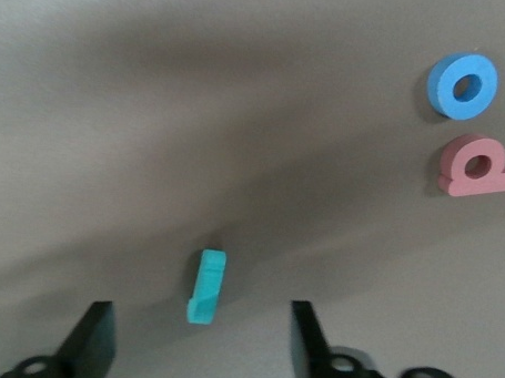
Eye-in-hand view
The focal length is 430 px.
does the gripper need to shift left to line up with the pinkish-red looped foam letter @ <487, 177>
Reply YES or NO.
NO

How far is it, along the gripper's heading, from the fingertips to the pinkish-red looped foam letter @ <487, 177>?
2 centimeters

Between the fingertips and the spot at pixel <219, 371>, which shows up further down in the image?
the spot at pixel <219, 371>

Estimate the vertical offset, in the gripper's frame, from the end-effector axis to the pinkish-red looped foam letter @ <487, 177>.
5 centimeters up

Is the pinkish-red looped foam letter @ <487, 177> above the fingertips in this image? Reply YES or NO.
YES

